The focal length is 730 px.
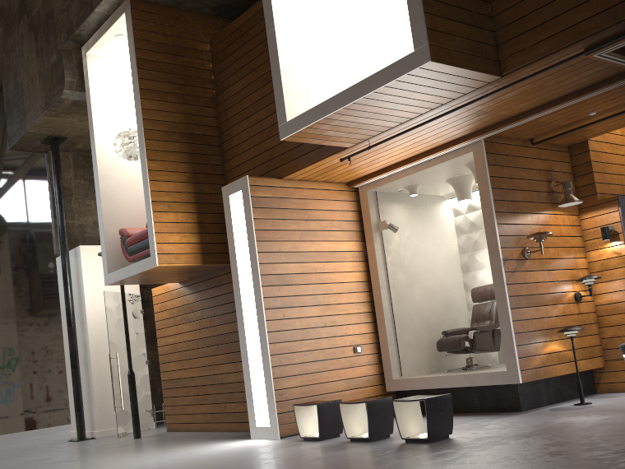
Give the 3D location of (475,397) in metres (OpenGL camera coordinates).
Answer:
(1.89, -1.89, -8.42)

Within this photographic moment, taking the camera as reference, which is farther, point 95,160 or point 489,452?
point 95,160

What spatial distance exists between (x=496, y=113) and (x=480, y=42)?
1.22m

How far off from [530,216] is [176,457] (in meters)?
4.78

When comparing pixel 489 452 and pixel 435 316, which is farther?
pixel 435 316

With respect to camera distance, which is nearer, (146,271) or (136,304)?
(146,271)

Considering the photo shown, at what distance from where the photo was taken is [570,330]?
7960 millimetres

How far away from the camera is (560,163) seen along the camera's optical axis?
29.9ft

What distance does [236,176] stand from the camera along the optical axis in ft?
31.7

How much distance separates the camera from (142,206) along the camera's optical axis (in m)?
10.6

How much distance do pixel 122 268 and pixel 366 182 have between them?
11.3 ft

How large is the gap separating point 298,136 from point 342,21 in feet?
5.27

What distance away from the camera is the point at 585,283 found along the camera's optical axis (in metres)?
8.64

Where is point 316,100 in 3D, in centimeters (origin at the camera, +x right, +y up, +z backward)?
(3, 137, -762)

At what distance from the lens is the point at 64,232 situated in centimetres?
1212

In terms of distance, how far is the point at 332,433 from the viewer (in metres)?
7.57

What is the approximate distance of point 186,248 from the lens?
9.25 metres

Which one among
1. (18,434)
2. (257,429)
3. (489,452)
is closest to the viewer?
(489,452)

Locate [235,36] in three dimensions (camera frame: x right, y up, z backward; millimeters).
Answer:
(-1011, 2580, -9690)

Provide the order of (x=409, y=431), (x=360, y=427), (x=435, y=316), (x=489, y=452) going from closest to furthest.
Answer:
(x=489, y=452)
(x=409, y=431)
(x=360, y=427)
(x=435, y=316)

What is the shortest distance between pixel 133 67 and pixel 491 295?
547 cm

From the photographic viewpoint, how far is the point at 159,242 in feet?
29.6

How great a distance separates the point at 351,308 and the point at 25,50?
7.00m
